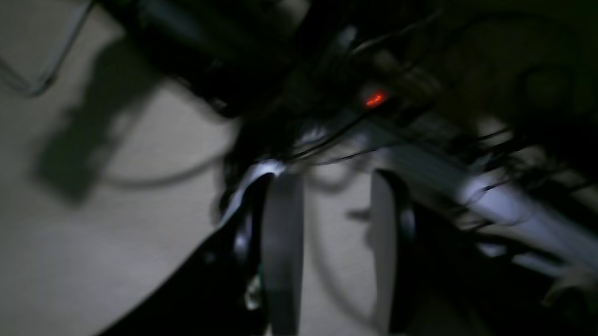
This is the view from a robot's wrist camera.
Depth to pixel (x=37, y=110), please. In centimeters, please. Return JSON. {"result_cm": 26.6}
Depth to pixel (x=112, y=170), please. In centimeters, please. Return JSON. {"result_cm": 26.2}
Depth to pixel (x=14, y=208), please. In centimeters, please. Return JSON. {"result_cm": 27.3}
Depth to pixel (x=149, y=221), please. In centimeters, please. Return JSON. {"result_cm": 26.0}
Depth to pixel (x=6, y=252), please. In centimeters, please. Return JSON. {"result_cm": 27.7}
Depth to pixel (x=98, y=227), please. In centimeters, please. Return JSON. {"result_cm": 26.5}
